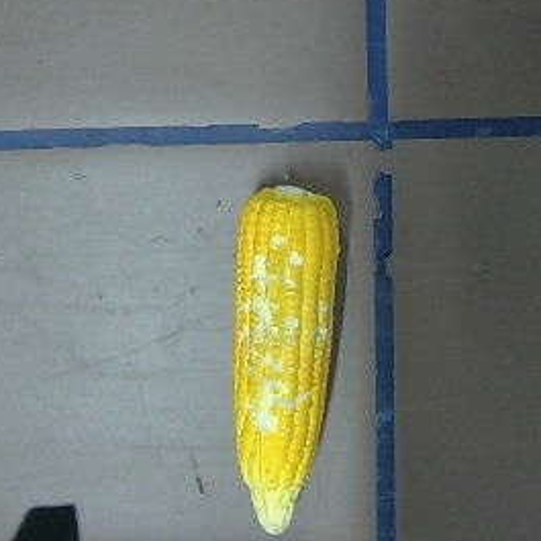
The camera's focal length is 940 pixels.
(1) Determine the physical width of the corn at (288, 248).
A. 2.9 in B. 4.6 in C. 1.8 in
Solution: C
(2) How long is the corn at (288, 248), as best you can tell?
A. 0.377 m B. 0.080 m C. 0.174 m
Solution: C
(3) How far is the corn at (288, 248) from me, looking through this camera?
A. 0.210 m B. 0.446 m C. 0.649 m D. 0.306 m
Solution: B
